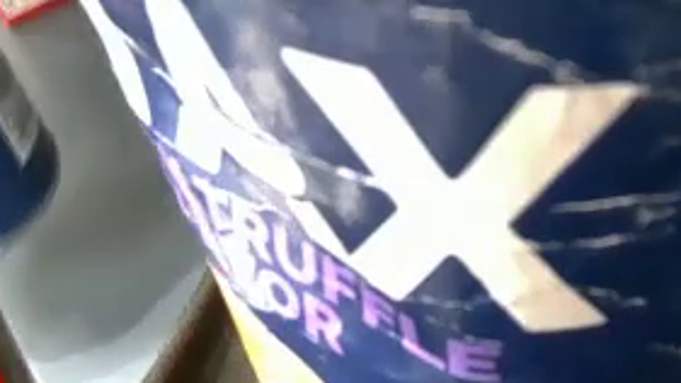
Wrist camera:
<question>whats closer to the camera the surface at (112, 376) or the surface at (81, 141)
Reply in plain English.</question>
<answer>Should be the surface at (112, 376).</answer>
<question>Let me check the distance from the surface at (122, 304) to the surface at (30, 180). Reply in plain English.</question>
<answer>It comes to 54 millimetres.</answer>
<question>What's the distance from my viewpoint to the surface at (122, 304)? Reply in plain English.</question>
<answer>236 millimetres.</answer>
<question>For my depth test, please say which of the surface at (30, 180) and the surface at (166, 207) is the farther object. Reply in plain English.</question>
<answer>The surface at (166, 207) is more distant.</answer>
